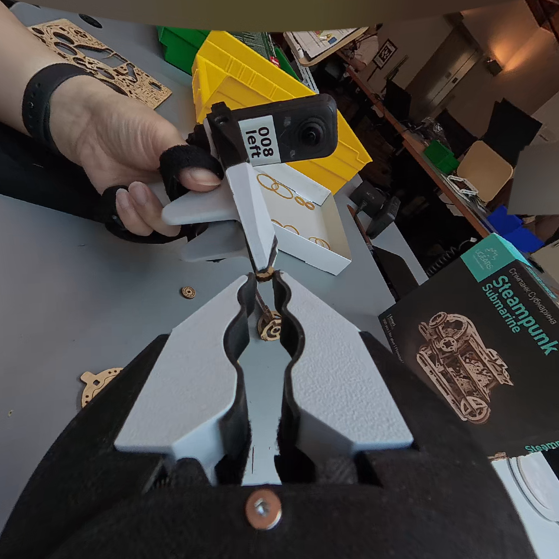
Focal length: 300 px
Query: The surface at (521,461) or the surface at (0,487), which one's closer?
(A) the surface at (521,461)
(B) the surface at (0,487)
Result: (B) the surface at (0,487)
Query: how far away is the surface at (381,388) from the camera in this shot
(A) 7.6 centimetres
(B) 15.1 centimetres
Result: (A) 7.6 centimetres
Query: Depth reading at the surface at (231,243)?
(A) 10.6 centimetres
(B) 19.3 centimetres
Result: (B) 19.3 centimetres
Query: How far is the surface at (222,451) from me, looking through this camera?
(A) 7.1 centimetres
(B) 11.3 centimetres
(C) 18.1 centimetres
(D) 4.4 centimetres
Result: (A) 7.1 centimetres
Query: The surface at (245,451) is how far from the camera?
(A) 31.2 centimetres
(B) 21.1 centimetres
Result: (B) 21.1 centimetres
Query: Report the depth value at the surface at (393,395).
(A) 7.4 centimetres
(B) 15.5 centimetres
Result: (A) 7.4 centimetres
